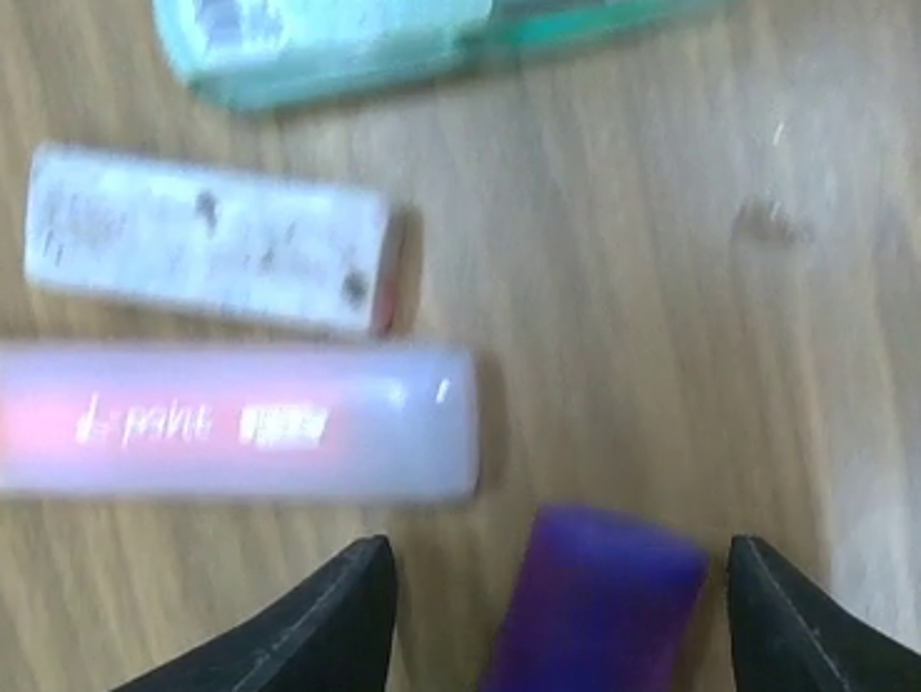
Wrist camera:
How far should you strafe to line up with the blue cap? Right: 0.008 m
